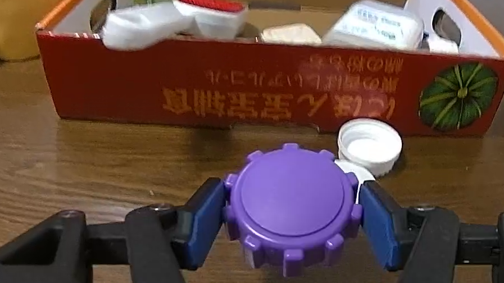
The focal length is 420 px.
| range the purple cap near (294, 211) to the orange box near (187, 80) | 14.6 centimetres |
| camera range to the purple cap | 13.3 centimetres |
| the purple cap width, estimated | 4.4 centimetres |
| the orange box depth estimate | 25.5 centimetres |
